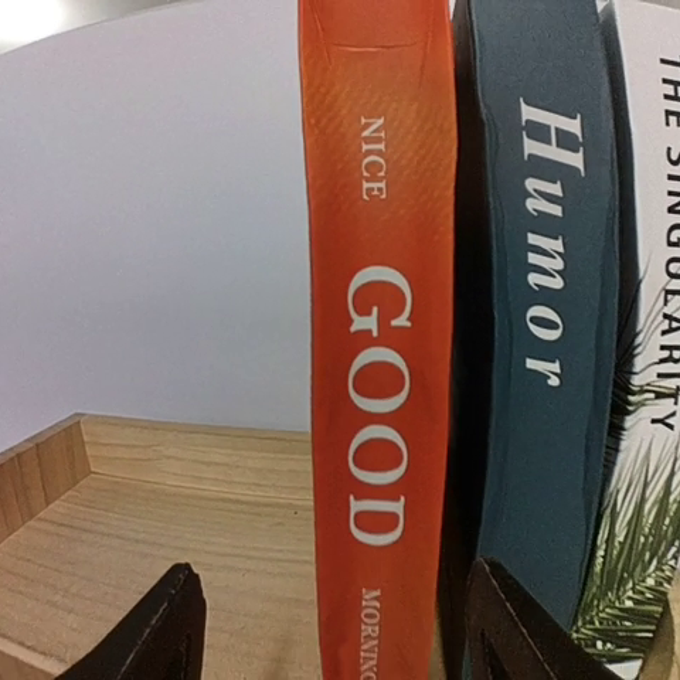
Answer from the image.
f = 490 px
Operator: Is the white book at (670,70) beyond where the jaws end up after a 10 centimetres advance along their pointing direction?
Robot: no
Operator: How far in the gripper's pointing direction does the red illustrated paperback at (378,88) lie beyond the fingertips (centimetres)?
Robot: 6.5
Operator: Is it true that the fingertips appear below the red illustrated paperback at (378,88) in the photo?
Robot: yes
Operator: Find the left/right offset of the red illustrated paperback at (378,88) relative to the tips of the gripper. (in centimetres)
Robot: right by 1.1
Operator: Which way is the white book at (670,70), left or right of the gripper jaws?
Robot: right
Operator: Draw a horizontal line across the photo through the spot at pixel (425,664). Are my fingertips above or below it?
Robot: above
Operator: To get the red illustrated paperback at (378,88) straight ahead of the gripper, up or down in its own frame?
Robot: up
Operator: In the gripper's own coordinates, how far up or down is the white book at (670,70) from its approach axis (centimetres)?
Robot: up by 11.5
